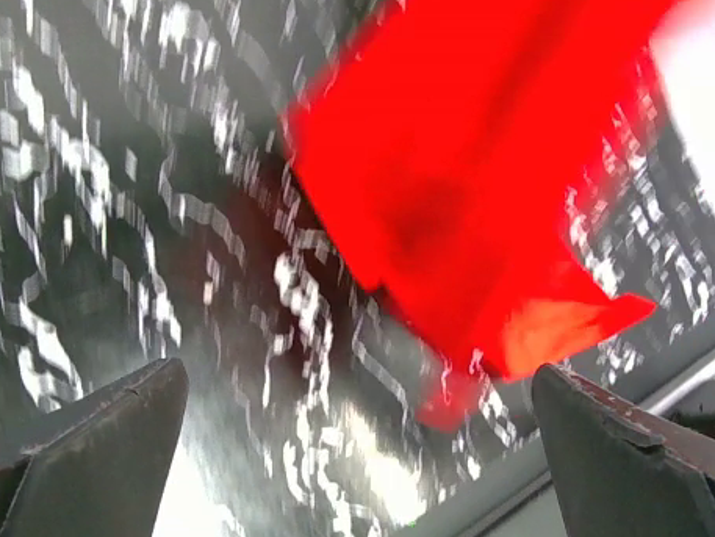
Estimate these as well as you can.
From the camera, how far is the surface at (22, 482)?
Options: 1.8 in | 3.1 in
3.1 in
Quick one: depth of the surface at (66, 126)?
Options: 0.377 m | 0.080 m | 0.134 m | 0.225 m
0.377 m
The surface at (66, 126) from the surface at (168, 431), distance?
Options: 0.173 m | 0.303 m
0.303 m
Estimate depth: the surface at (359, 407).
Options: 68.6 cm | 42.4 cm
42.4 cm
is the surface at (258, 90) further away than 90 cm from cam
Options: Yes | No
No
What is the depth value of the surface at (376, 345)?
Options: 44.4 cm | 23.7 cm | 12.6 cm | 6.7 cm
44.4 cm
